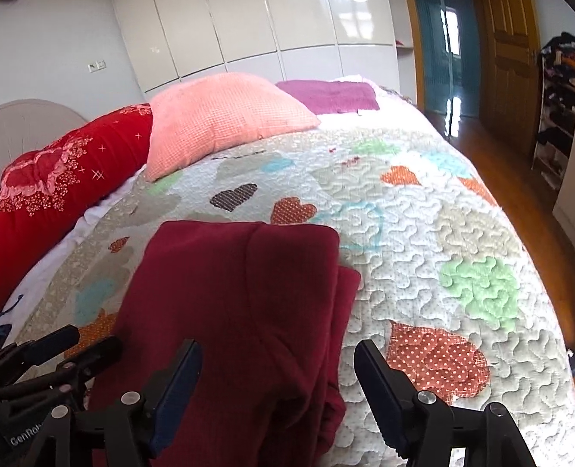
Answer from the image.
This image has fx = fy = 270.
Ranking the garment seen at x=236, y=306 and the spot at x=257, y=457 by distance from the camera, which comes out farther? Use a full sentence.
Looking at the garment seen at x=236, y=306 and the spot at x=257, y=457, the one further back is the garment seen at x=236, y=306.
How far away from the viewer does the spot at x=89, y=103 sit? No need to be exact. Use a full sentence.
In this image, the depth of the spot at x=89, y=103 is roughly 138 centimeters.
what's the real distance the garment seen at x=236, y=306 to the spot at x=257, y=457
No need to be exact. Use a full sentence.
The 3D distance between the garment seen at x=236, y=306 and the spot at x=257, y=457 comes to 10 centimeters.
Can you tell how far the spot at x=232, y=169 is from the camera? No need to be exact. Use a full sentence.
Seen from the camera, the spot at x=232, y=169 lies at a depth of 49 centimeters.
